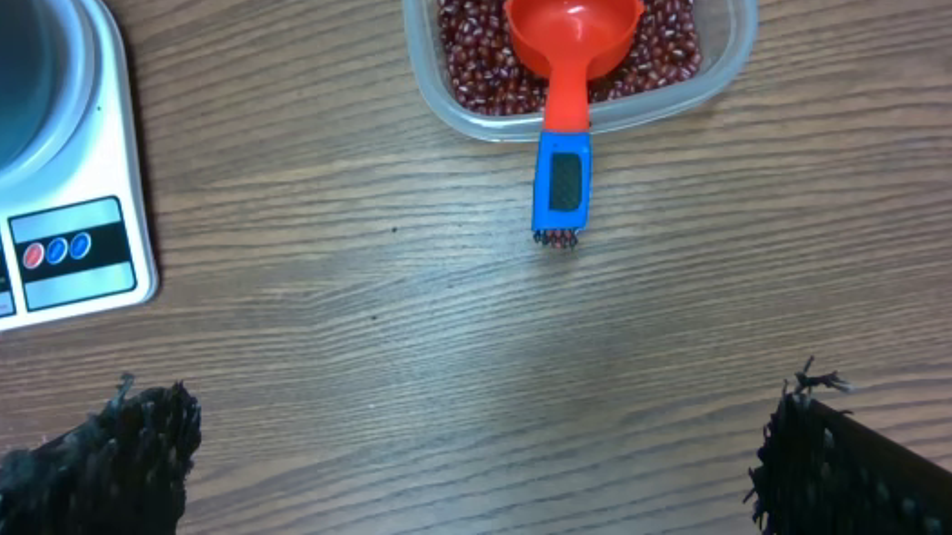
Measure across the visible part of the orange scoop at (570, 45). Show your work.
Physical size ~ 6.1 cm
Edges: (507, 13), (613, 67)
Size in pixels = sqrt((613 - 507)**2 + (67 - 13)**2) = 119 px
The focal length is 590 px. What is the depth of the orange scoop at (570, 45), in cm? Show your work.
Depth = focal length * physical size / size in pixels = 590 * 6.1 / 119 = 30.2 cm
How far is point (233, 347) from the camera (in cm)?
33.9
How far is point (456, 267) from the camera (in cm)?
33.5
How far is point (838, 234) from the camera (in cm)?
32.2
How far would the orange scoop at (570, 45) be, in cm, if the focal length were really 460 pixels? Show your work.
Depth = focal length * physical size / size in pixels = 460 * 6.1 / 119 = 23.6 cm
